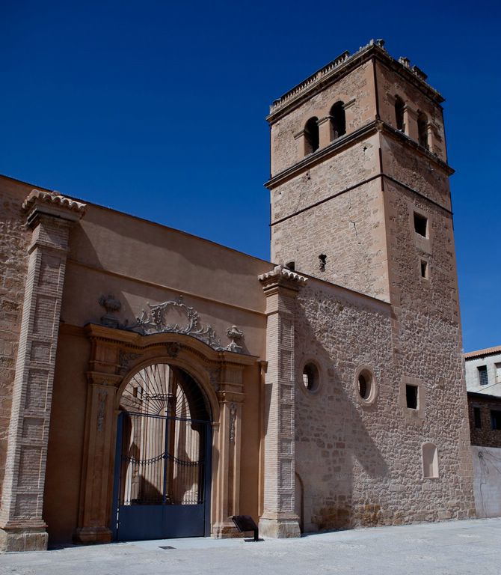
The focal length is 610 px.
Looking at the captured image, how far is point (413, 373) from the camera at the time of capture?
55.7 feet

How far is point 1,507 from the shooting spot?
9195mm

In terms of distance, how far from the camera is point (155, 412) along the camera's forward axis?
1388 cm

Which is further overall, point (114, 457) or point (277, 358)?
point (277, 358)

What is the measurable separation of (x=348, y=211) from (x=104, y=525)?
12.1 m

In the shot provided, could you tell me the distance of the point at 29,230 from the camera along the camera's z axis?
10555mm

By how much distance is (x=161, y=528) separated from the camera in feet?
36.4

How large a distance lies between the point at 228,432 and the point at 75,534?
3467mm

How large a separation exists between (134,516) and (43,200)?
570 cm

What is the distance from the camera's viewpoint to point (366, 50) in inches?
773

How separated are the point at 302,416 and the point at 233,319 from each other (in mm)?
2716

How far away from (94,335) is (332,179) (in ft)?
37.4

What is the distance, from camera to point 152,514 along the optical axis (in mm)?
11023

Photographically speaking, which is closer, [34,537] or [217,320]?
[34,537]

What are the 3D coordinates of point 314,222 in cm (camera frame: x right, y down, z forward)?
(208, -210, 1981)

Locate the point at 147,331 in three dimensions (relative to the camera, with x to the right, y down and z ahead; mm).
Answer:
(-1924, 819, 11398)

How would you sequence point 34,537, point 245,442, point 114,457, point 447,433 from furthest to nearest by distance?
point 447,433 → point 245,442 → point 114,457 → point 34,537

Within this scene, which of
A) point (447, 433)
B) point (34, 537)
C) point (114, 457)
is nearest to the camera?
point (34, 537)

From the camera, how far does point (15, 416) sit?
369 inches

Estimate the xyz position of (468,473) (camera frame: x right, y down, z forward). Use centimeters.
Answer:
(639, 545, 1786)

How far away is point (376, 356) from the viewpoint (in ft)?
52.2

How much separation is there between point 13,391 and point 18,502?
5.56ft

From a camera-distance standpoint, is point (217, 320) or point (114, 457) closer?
point (114, 457)
